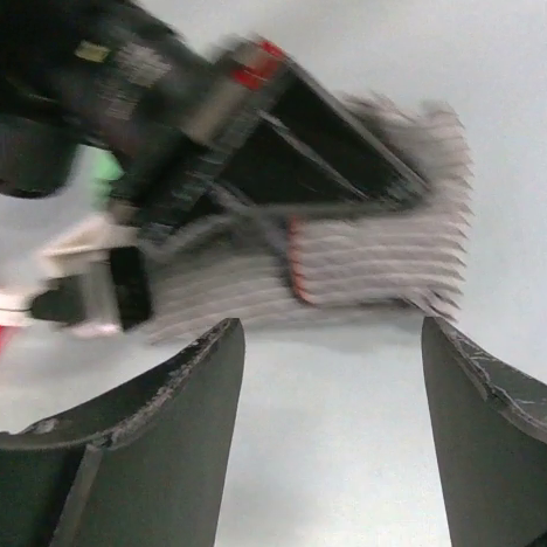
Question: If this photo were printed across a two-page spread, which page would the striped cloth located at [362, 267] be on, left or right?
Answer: Right

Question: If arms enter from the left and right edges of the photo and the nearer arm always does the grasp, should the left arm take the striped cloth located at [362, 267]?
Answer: No

